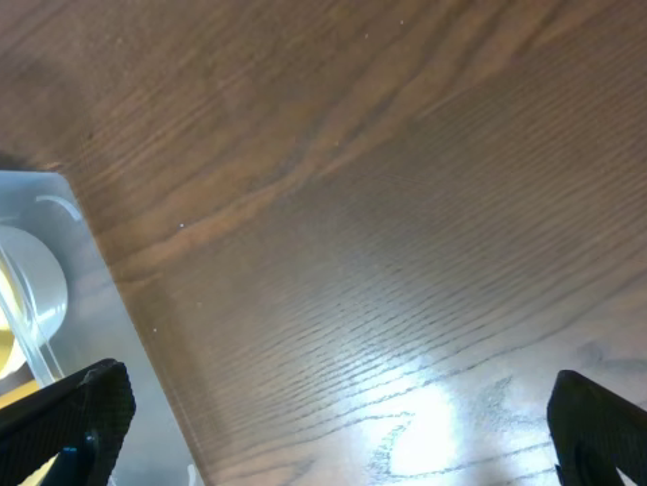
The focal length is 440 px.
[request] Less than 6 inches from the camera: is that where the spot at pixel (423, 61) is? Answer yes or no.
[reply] No
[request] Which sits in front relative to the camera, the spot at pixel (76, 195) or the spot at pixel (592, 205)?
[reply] The spot at pixel (592, 205)
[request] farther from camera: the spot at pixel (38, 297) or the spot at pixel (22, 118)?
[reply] The spot at pixel (22, 118)
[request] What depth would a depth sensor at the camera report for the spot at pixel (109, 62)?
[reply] Roughly 12.2 inches
